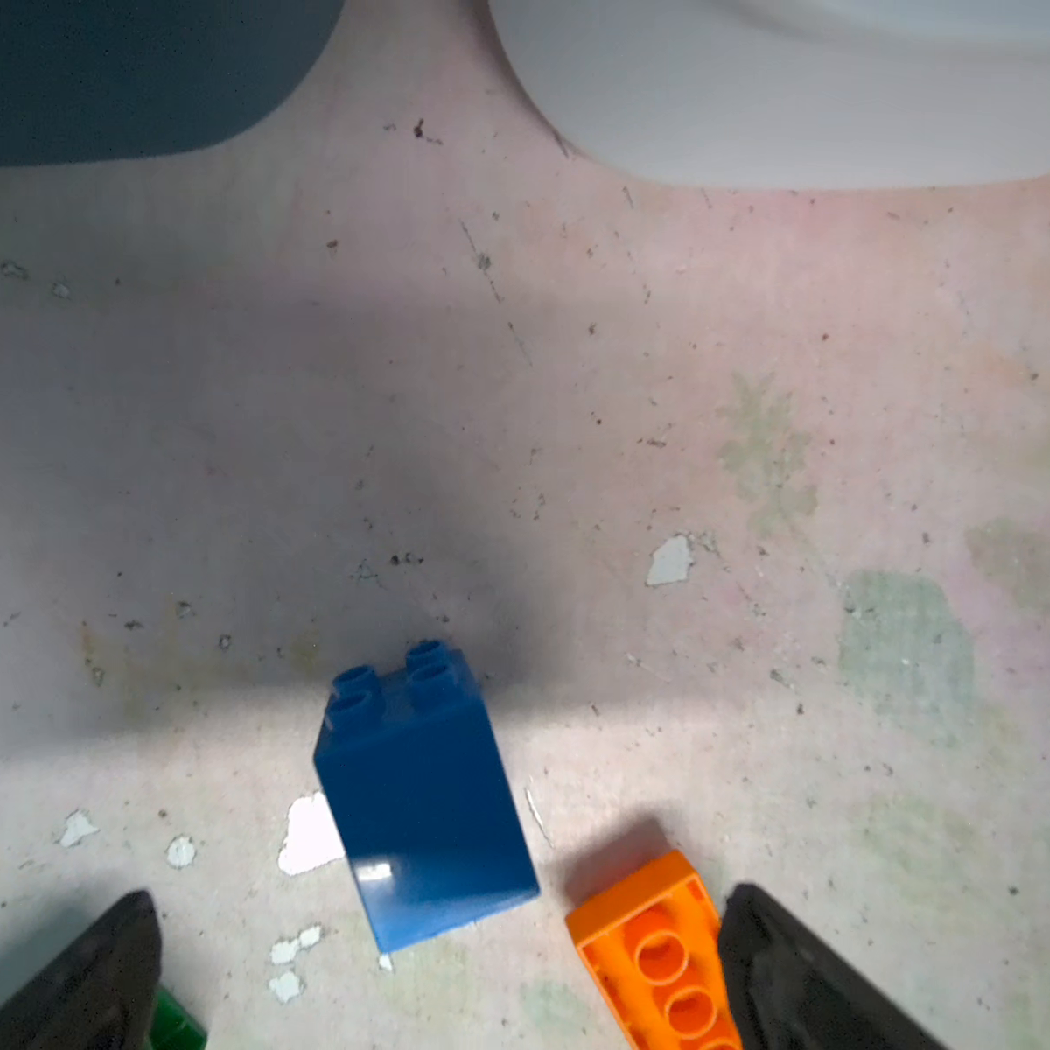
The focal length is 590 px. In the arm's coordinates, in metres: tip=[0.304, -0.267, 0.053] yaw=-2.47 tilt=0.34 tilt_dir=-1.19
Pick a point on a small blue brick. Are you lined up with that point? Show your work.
Small blue brick: pixel (409, 767)
Going straight down, the gripper lands at: (427, 861)
Error right in the picture ≈ -0.003 m
Error up in the picture ≈ 0.015 m
Picture right, in the arm's axes = (cos(yaw), sin(yaw)) = (cos(-2.47), sin(-2.47)) = (-0.783, -0.622)
Picture up, in the arm's axes = (-sin(yaw), cos(yaw)) = (0.622, -0.783)
Move = error right × picture right + error up × picture up = -0.003 × (-0.783, -0.622) + 0.015 × (0.622, -0.783) = (0.012, -0.010) m
Target = tip + move = (0.304, -0.267) + (0.012, -0.010) = (0.316, -0.277) m
Length of the move = √(0.012² + (-0.010)²) = 0.016 m
Lined up (within 0.02 m)? 0.016 < 0.02, so yes
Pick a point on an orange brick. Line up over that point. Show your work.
Orange brick: pixel (643, 931)
Going straight down, the gripper lands at: (427, 861)
Error right in the picture ≈ 0.051 m
Error up in the picture ≈ -0.033 m
Picture right, in the arm's axes = (cos(yaw), sin(yaw)) = (cos(-2.47), sin(-2.47)) = (-0.783, -0.622)
Picture up, in the arm's axes = (-sin(yaw), cos(yaw)) = (0.622, -0.783)
Move = error right × picture right + error up × picture up = 0.051 × (-0.783, -0.622) + (-0.033) × (0.622, -0.783) = (-0.060, -0.006) m
Target = tip + move = (0.304, -0.267) + (-0.060, -0.006) = (0.244, -0.273) m
Length of the move = √((-0.060)² + (-0.006)²) = 0.060 m
Already lined up (within 0.02 m)? 0.060 ≥ 0.02, so no
